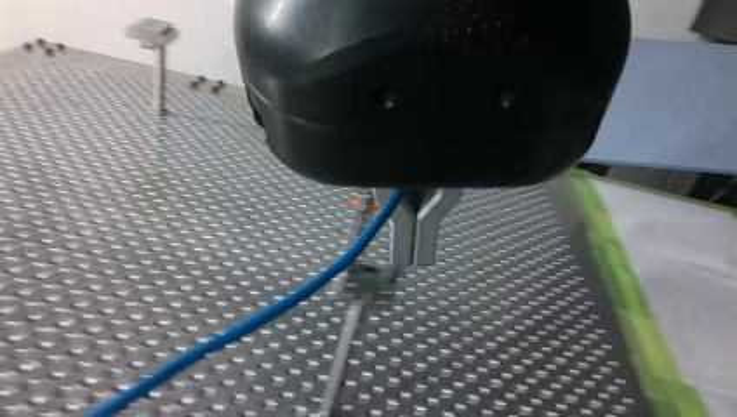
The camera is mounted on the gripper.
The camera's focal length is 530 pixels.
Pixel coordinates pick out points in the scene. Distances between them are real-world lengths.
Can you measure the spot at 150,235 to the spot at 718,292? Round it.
0.61 m
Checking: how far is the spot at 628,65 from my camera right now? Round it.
1.06 m
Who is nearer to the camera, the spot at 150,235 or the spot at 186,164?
The spot at 150,235
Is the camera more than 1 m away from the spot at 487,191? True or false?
False
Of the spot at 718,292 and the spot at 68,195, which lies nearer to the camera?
The spot at 68,195
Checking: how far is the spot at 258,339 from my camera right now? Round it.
0.38 m
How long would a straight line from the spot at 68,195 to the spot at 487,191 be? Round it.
0.47 m
